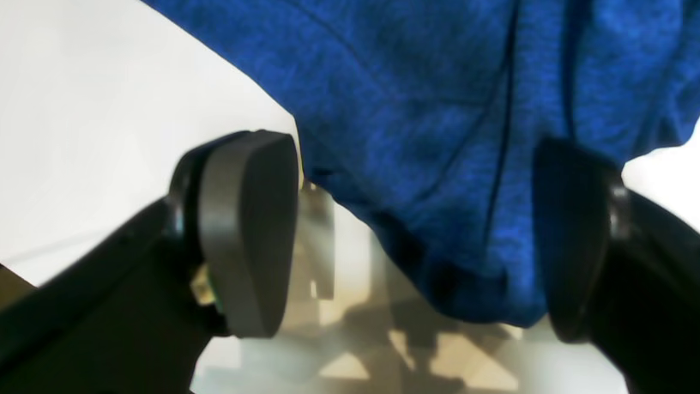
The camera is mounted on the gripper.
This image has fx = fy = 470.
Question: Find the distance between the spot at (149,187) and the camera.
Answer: 19.5 cm, roughly.

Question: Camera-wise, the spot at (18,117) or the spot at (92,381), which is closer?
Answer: It's the spot at (92,381).

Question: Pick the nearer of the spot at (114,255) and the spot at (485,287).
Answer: The nearer one is the spot at (114,255).

